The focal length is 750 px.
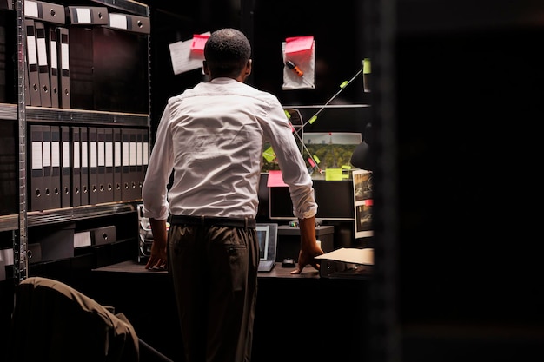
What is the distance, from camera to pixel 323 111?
10.8 ft

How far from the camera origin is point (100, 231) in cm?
322

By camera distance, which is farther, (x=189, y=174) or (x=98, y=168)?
(x=98, y=168)

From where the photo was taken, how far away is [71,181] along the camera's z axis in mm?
3018

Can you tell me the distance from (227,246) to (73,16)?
4.28 ft

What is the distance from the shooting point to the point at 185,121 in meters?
2.38

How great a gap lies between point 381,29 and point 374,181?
14 cm

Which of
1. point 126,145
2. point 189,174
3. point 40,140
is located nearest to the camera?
point 189,174

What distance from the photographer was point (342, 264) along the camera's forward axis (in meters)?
2.86

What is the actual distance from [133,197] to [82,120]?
0.48 meters

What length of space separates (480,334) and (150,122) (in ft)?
9.96

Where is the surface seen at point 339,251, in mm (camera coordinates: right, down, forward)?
(264, 276, 2939)

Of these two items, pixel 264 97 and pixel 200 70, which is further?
pixel 200 70

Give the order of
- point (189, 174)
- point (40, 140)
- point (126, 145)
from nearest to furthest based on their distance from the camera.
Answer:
1. point (189, 174)
2. point (40, 140)
3. point (126, 145)

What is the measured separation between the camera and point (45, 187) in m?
2.88

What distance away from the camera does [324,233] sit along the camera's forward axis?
3160 mm

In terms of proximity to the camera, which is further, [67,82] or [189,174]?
[67,82]

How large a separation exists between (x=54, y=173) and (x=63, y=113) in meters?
0.24

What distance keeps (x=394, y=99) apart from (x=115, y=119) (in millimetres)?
2743

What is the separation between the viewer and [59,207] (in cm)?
296

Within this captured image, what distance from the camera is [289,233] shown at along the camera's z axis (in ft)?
10.3

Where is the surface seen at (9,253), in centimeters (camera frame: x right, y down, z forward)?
(-95, 27, 272)

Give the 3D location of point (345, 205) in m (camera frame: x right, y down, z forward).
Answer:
(0.32, 0.11, 3.24)
